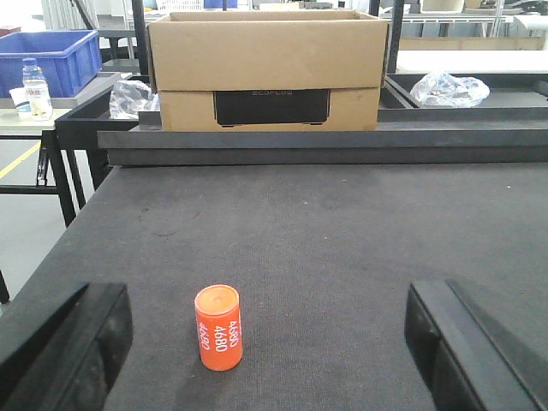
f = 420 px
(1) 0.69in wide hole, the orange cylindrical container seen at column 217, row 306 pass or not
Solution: No.
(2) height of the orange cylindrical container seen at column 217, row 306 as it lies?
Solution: 3.0in.
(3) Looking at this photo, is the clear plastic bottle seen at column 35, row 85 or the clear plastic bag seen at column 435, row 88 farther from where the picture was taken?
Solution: The clear plastic bag.
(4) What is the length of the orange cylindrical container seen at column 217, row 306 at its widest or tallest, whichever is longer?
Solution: 3.4in.
